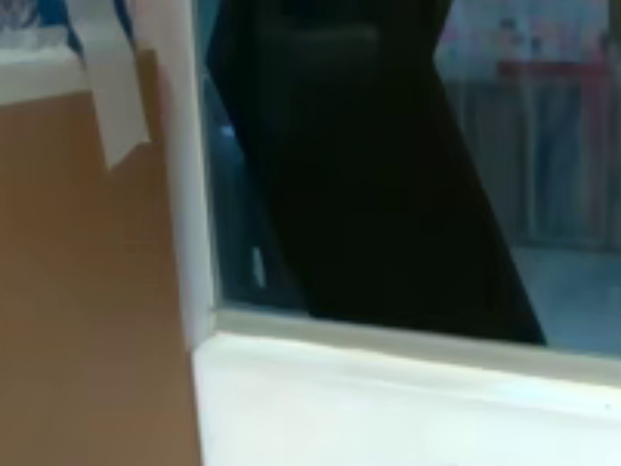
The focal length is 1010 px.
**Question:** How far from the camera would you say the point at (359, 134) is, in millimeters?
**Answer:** 797 mm

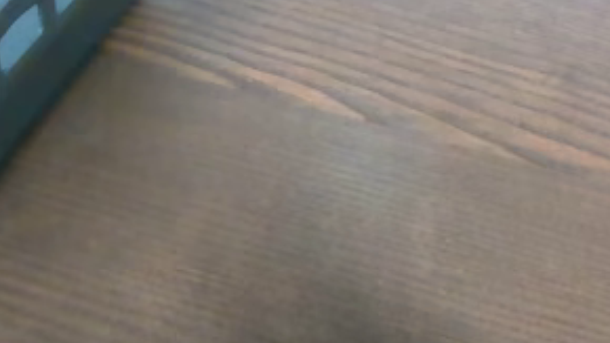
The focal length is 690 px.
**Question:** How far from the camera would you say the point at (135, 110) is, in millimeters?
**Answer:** 298 mm

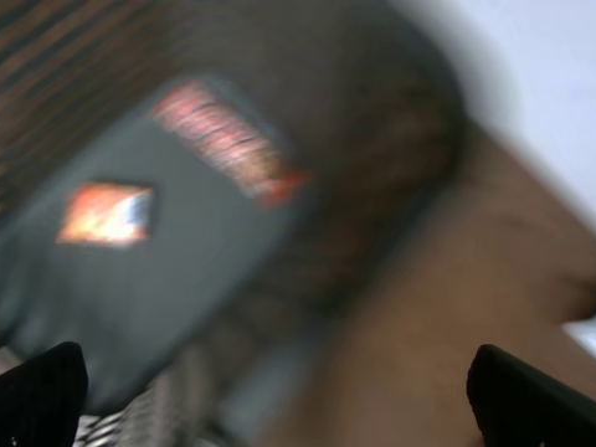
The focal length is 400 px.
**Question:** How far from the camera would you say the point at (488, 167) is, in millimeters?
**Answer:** 576 mm

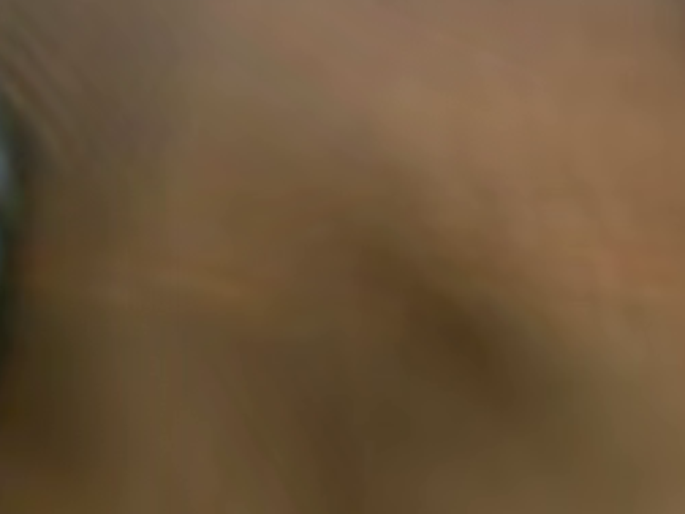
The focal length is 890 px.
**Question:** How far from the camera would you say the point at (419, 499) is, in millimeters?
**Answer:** 381 mm

